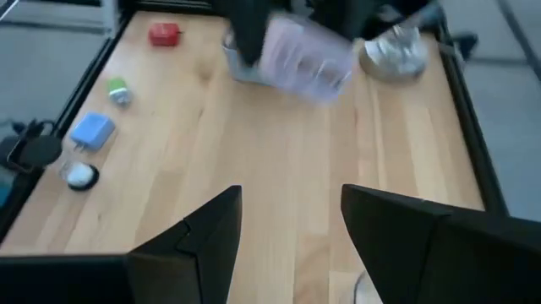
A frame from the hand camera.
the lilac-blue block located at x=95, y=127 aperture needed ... 5.2 centimetres
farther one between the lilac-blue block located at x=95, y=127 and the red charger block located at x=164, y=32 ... the red charger block
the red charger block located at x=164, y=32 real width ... 6.5 centimetres
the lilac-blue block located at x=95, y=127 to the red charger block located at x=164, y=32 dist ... 26.4 centimetres
